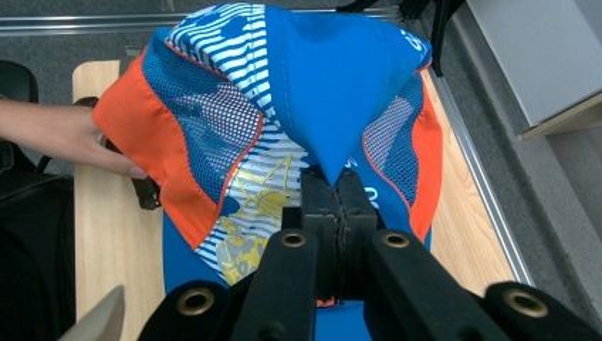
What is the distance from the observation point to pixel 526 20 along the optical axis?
1.268m

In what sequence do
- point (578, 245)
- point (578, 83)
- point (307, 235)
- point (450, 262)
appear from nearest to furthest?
point (307, 235), point (450, 262), point (578, 83), point (578, 245)

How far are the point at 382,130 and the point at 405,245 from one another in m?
0.080

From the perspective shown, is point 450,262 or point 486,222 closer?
point 450,262

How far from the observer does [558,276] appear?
1.205 metres

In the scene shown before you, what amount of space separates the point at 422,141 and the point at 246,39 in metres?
0.094

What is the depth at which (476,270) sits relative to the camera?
0.469 m

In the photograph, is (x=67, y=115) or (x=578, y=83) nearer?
(x=67, y=115)

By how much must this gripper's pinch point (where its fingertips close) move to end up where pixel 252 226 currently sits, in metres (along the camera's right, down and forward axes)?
(-0.030, 0.016, 0.025)

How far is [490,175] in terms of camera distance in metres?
1.308

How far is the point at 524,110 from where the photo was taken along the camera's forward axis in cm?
134.9

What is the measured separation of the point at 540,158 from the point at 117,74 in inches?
64.00

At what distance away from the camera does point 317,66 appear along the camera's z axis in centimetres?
11.3

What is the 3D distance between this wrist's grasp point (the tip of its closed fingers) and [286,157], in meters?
0.023

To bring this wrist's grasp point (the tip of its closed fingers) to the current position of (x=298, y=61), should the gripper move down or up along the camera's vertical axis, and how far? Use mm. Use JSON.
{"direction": "up", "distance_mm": 47}

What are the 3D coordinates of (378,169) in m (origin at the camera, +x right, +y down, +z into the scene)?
(0.035, -0.001, 0.138)

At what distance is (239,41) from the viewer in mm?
110

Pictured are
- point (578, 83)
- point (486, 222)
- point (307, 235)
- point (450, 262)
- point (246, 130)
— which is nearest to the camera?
point (307, 235)

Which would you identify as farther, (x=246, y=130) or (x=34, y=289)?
(x=34, y=289)

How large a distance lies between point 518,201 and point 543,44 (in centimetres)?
63.8

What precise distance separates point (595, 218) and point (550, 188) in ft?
0.749

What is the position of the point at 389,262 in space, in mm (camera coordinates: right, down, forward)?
(19, 19, 65)

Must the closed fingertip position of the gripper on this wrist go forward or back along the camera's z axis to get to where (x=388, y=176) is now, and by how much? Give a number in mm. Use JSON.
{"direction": "forward", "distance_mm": 26}

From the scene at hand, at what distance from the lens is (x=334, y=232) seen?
0.272 ft

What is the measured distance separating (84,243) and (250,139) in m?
0.364

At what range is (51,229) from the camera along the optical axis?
40.1cm

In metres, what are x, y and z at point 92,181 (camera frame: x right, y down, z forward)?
(-0.271, 0.013, 0.402)
